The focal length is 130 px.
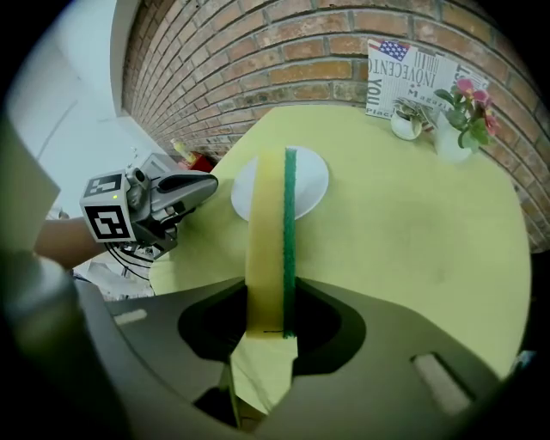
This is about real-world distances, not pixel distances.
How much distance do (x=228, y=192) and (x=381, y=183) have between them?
250mm

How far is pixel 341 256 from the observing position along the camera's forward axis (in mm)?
132

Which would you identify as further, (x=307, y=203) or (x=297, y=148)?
(x=297, y=148)

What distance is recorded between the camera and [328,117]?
0.254m

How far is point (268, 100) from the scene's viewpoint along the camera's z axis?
14.03 inches

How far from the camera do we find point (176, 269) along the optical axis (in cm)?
19.3

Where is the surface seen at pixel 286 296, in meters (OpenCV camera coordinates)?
(0.008, 0.056, 0.081)

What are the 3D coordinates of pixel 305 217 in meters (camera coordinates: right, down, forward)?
(0.038, 0.003, 0.165)

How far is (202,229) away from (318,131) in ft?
0.969

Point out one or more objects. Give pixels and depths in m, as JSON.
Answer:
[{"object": "plate", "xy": [310, 177], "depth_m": 0.182}]

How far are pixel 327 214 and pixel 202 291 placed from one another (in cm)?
15.0

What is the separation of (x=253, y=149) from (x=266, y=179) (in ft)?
0.662

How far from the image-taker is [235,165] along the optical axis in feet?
0.870

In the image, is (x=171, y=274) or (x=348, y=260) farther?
(x=171, y=274)

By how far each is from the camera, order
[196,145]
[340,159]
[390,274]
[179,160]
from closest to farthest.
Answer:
[390,274] → [340,159] → [196,145] → [179,160]

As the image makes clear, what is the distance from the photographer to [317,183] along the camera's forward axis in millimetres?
171

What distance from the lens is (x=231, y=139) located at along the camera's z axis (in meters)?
0.640

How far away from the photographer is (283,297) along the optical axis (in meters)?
0.081
